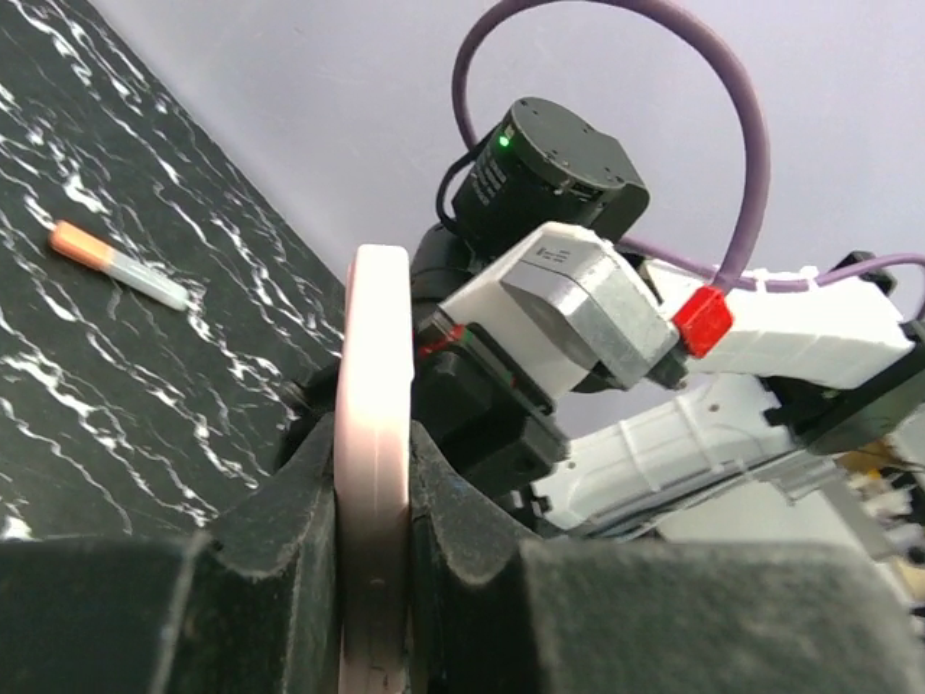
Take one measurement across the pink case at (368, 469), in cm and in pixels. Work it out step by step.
Physical size: about 1.2 cm
Edge pixels: (333, 469), (409, 470)
Size in the image = sqrt((409 - 333)^2 + (470 - 469)^2) = 76 px
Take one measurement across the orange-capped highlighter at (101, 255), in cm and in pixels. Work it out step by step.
Physical size: about 12.0 cm
Edge pixels: (52, 231), (189, 300)
Size in the image = sqrt((189 - 52)^2 + (300 - 231)^2) = 153 px
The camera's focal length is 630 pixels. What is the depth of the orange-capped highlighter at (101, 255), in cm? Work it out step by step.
Depth = focal length * physical size / size in the image = 630 * 12.0 / 153 = 49.4 cm
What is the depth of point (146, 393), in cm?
47.8
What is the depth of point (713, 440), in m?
0.485
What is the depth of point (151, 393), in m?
0.482
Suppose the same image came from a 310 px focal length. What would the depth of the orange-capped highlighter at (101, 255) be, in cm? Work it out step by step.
Depth = focal length * physical size / size in the image = 310 * 12.0 / 153 = 24.3 cm
